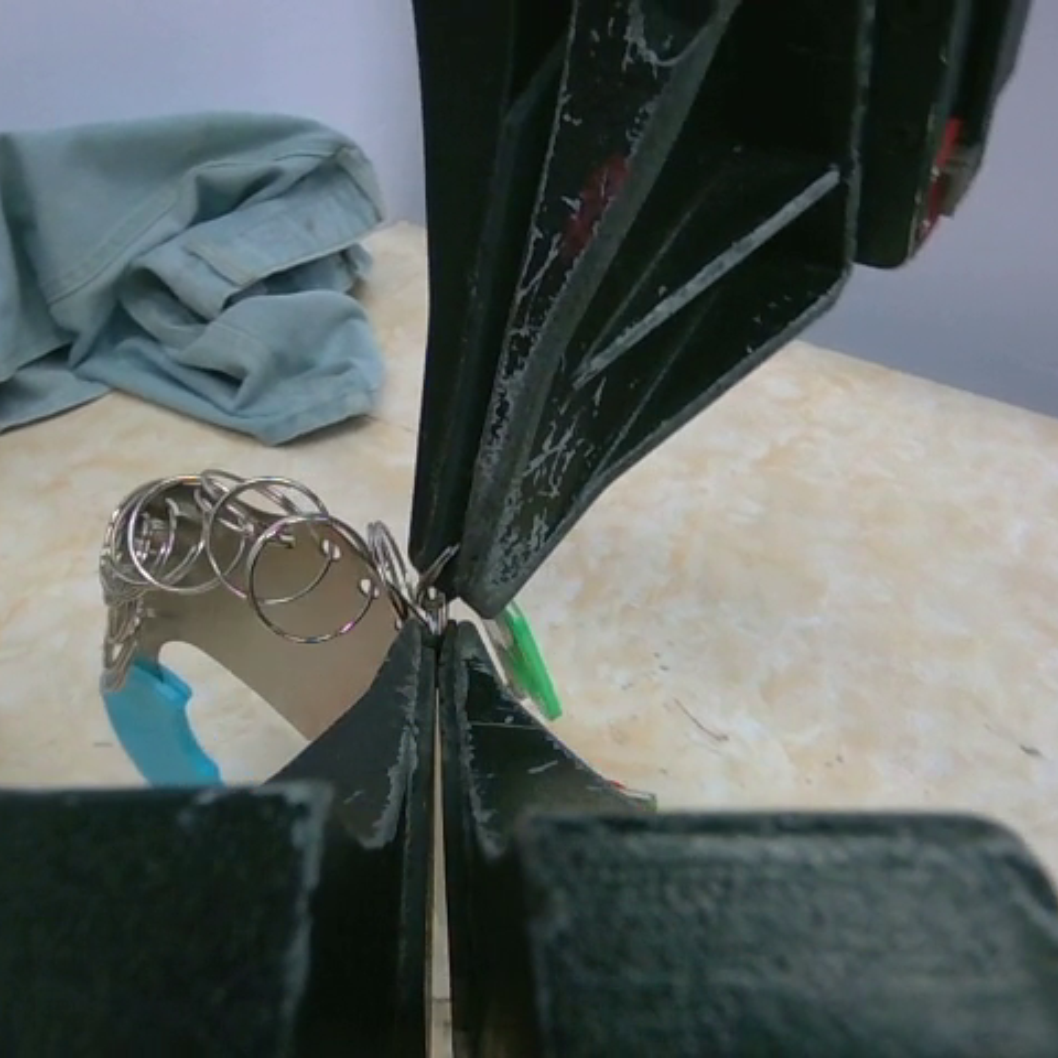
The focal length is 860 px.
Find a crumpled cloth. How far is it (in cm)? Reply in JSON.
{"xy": [162, 243], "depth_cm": 56.3}
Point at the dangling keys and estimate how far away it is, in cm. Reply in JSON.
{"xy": [162, 724], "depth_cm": 18.6}
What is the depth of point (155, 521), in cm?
16.1
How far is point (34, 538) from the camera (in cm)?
44.6
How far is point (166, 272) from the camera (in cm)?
54.9
